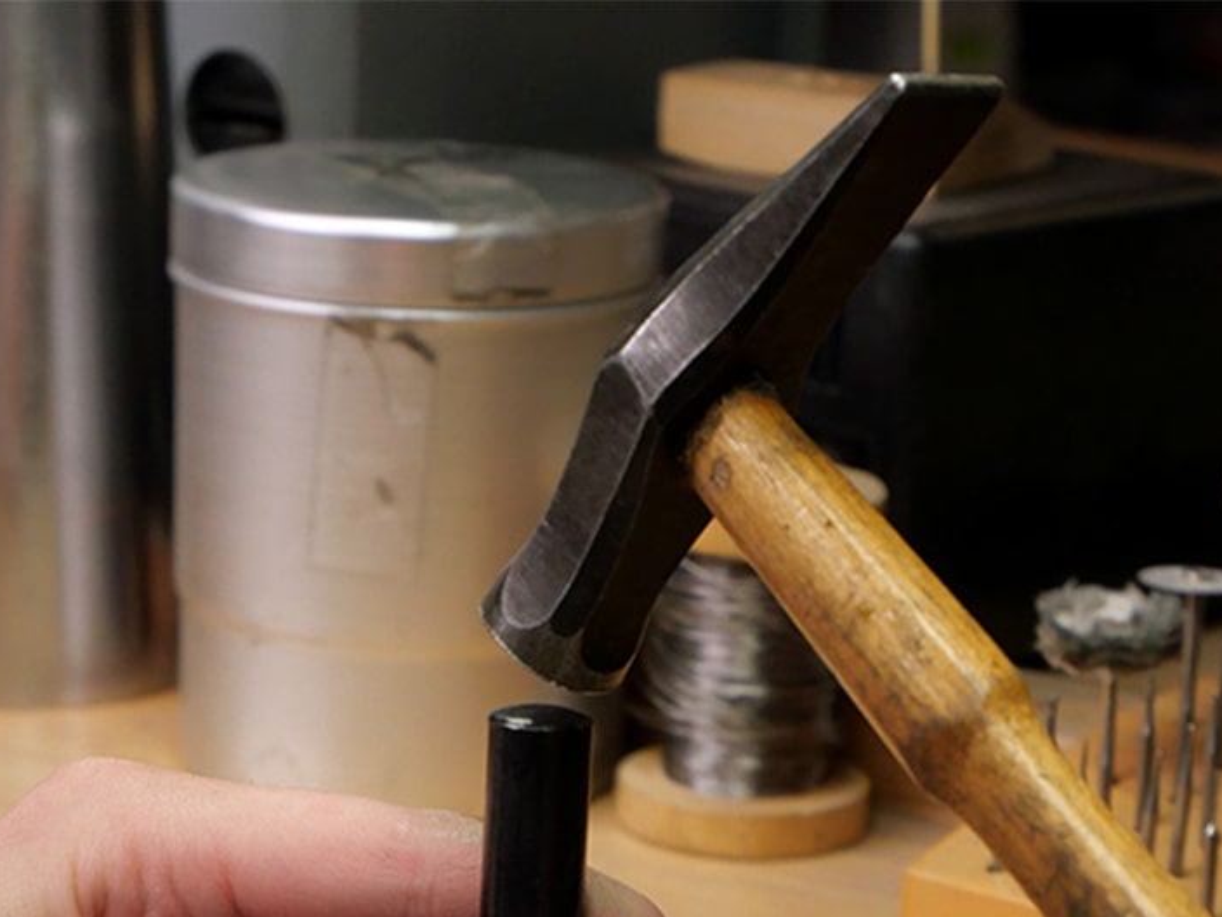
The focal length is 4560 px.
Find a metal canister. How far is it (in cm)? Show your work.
Position in the image: (379, 442)
Endpoints: (294, 784), (446, 143)
Size in the image = √((446 - 294)² + (784 - 143)²) = 659 px
Real size ≈ 14.8 cm
Distance = focal length · real size / size in the image = 4560 · 14.8 / 659 = 102.4 cm
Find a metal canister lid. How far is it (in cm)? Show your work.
Position in the image: (413, 224)
Endpoints: (170, 219), (662, 231)
Size in the image = √((662 - 170)² + (231 - 219)²) = 492 px
Real size ≈ 10.9 cm
Distance = focal length · real size / size in the image = 4560 · 10.9 / 492 = 101.0 cm
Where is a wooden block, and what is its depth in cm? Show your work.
Position in the image: (804, 115)
Endpoints: (658, 103), (1051, 148)
Size in the image = √((1051 - 658)² + (148 - 103)²) = 396 px
Real size ≈ 9.8 cm
Distance = focal length · real size / size in the image = 4560 · 9.8 / 396 = 112.8 cm
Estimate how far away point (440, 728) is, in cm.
103.8
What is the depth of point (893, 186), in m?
0.743
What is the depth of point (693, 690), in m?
1.043
